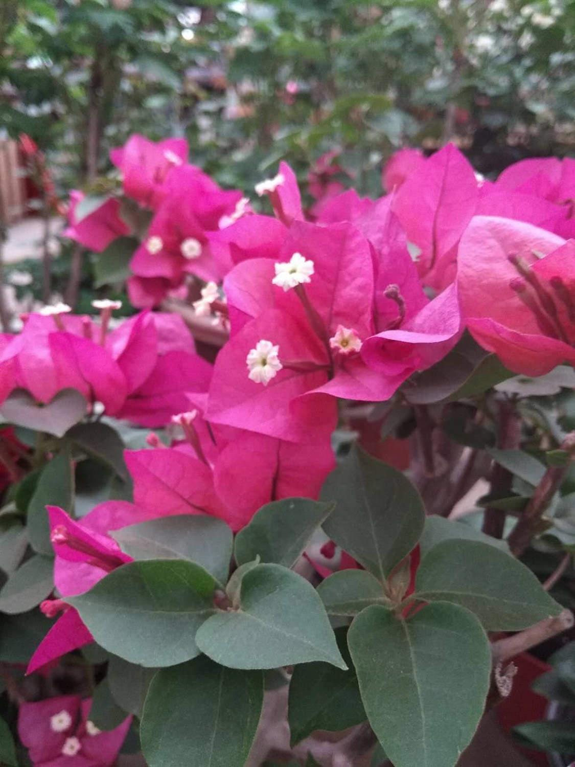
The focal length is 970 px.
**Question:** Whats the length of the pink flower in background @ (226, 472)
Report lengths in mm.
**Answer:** 64 millimetres.

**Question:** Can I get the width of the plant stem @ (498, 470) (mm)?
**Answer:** 8 millimetres.

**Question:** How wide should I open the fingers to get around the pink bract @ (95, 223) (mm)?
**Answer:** 28 millimetres.

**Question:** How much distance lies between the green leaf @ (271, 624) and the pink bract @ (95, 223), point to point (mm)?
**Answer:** 309 millimetres.

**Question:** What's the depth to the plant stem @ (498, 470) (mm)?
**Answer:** 360 millimetres.

